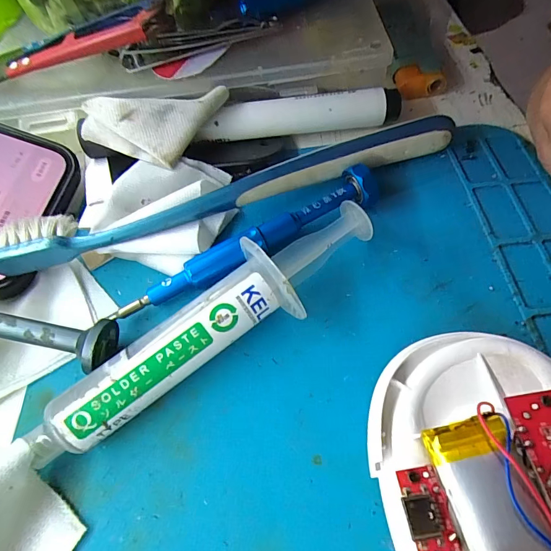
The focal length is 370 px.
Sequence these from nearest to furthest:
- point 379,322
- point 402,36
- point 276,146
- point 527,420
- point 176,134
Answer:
point 527,420, point 379,322, point 176,134, point 276,146, point 402,36

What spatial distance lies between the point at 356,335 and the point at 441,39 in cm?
18.4

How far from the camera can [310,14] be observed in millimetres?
175

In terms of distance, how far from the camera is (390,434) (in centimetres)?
9.8

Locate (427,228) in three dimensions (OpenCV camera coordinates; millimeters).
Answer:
(58, -18, 140)

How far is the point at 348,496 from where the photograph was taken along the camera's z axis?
0.10 metres

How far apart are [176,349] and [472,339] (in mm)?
86

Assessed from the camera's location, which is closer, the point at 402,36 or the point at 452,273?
the point at 452,273

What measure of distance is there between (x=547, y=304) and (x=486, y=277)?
0.063ft

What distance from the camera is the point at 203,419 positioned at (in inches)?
4.38

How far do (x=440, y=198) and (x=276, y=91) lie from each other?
83 mm

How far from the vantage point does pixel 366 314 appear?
12.5 cm

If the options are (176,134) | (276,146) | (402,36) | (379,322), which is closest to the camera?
(379,322)

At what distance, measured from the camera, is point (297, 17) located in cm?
17.2

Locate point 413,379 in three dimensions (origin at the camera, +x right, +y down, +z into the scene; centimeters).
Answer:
(3.9, 3.0, 10.5)

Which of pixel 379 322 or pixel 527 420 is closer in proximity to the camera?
pixel 527 420

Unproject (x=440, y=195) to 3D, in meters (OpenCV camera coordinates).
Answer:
(0.066, -0.032, 0.147)

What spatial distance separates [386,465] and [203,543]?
0.171ft

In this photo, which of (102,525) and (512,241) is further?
(512,241)

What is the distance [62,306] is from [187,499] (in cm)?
8.3

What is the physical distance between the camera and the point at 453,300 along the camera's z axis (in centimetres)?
12.4

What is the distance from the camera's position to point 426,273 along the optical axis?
0.426ft

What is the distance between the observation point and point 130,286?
0.14 m
